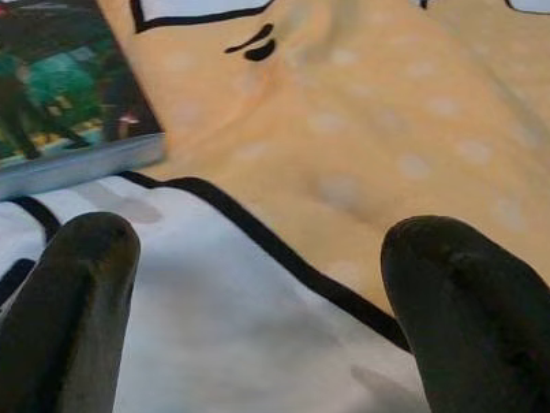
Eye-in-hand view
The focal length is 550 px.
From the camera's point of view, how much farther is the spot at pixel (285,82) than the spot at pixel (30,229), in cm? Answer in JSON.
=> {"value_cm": 5.0}
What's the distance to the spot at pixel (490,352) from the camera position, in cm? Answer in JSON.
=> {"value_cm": 7.4}
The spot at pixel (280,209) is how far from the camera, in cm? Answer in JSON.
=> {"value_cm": 17.0}
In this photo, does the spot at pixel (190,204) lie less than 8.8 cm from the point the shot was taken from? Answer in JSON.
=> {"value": false}
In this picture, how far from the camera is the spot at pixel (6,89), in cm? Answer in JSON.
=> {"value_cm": 19.4}
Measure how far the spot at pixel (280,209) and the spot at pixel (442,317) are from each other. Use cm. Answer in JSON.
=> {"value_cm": 8.8}
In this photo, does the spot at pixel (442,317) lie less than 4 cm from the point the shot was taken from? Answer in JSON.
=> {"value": false}
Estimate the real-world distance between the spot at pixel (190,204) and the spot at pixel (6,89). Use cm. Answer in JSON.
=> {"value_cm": 8.9}
